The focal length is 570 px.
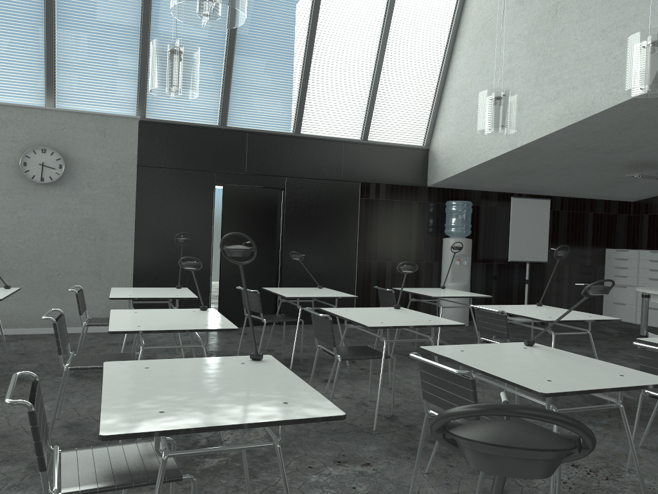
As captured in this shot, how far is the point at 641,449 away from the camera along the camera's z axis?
11.1 ft

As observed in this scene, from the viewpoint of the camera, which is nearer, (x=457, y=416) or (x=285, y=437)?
(x=457, y=416)

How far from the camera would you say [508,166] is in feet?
24.0

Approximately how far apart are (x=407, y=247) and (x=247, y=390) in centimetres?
644

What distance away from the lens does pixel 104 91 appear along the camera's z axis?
264 inches

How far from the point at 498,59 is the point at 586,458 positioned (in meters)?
5.11

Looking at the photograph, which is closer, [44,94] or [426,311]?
[44,94]

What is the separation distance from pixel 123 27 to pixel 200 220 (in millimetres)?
2390

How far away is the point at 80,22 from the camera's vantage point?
640cm

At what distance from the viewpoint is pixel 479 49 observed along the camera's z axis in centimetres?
732

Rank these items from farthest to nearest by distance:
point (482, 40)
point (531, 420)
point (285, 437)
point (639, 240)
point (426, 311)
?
point (639, 240), point (426, 311), point (482, 40), point (531, 420), point (285, 437)

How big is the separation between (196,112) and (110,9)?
1454mm

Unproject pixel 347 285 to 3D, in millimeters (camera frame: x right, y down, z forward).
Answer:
(264, 533, 7939)

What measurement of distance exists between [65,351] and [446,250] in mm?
5039

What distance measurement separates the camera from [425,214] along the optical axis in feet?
27.3

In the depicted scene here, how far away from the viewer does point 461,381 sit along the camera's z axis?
225 cm

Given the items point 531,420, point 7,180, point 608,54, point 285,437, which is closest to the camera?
point 285,437

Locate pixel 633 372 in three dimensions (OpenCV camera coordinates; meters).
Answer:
(1.32, 0.54, 2.46)

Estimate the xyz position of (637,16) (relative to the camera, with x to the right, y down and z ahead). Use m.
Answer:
(2.76, -2.06, 5.11)

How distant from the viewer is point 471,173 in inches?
300

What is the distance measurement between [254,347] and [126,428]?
2.92 feet

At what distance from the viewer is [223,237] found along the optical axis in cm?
218
